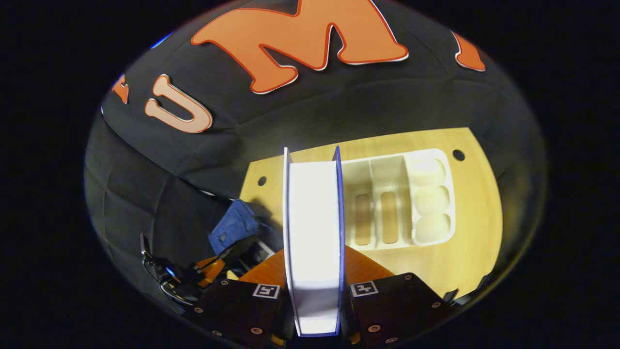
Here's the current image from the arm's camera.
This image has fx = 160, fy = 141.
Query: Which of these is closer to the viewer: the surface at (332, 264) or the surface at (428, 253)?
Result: the surface at (332, 264)
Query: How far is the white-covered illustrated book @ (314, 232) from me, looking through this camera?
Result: 0.102 m
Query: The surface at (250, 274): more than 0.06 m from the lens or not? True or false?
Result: true
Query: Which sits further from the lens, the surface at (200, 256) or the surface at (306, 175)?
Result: the surface at (200, 256)
